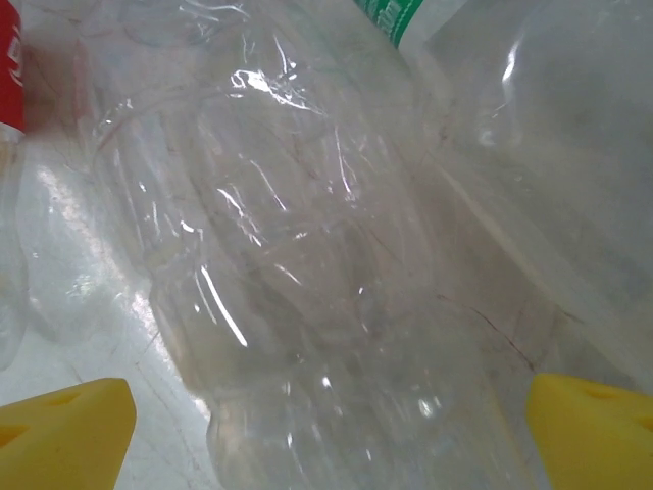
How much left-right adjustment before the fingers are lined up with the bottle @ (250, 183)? For the bottle @ (250, 183): 23 mm left.
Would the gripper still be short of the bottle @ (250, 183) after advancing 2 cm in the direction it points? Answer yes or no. Yes.
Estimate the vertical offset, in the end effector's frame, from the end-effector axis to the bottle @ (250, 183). Move the gripper 36 mm up.
